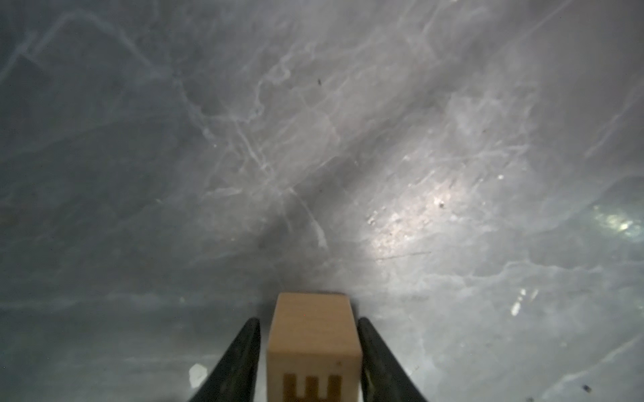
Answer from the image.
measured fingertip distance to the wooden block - 1 inch.
